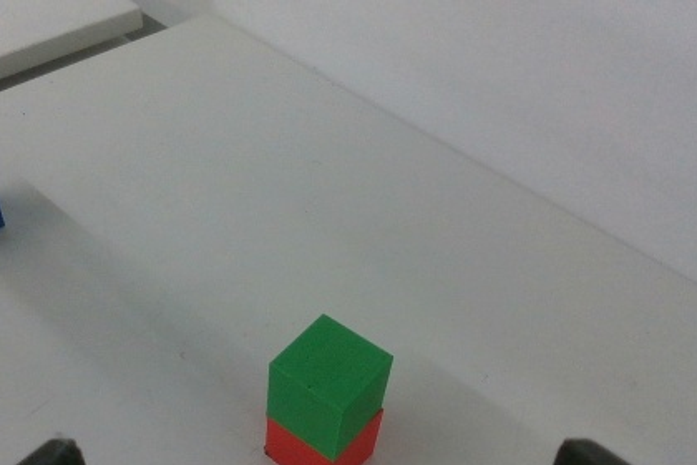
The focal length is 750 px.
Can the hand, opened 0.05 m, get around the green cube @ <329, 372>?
No
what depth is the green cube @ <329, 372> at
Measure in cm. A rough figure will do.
Approximately 41 cm
